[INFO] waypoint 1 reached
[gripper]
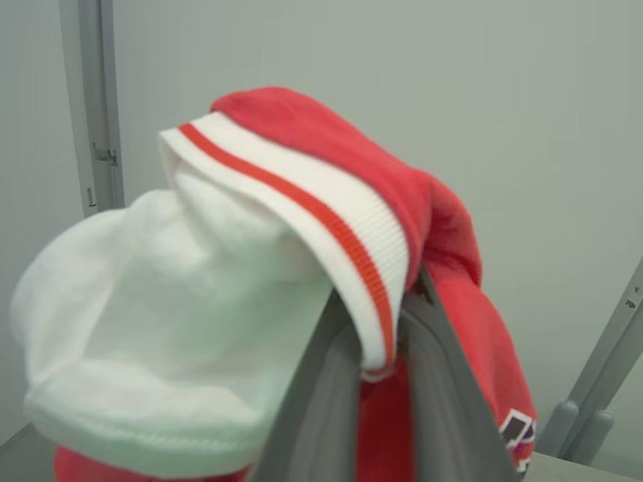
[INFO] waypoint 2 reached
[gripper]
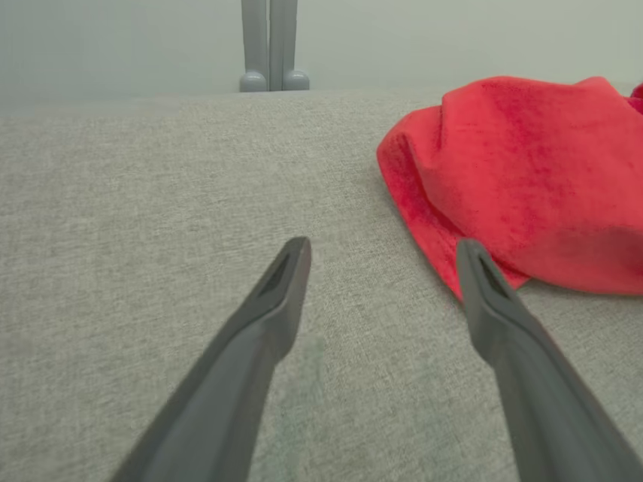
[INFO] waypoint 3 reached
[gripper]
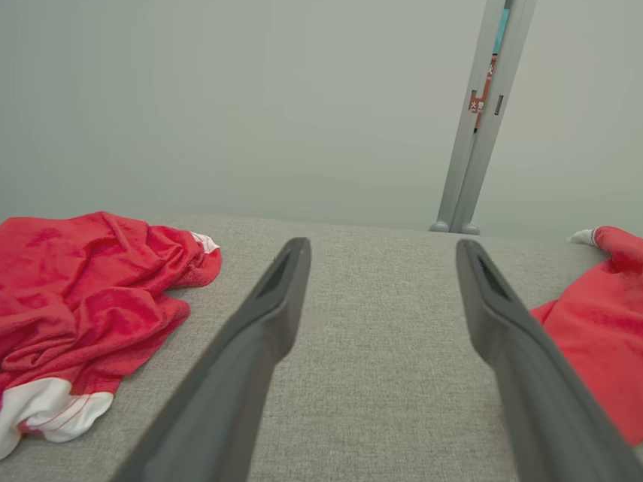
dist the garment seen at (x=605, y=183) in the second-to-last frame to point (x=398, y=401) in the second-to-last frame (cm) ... 12.4
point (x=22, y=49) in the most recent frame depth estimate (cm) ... 63.0
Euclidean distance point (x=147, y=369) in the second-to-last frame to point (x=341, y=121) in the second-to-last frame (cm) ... 20.1
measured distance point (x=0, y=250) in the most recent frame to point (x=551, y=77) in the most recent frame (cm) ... 74.6
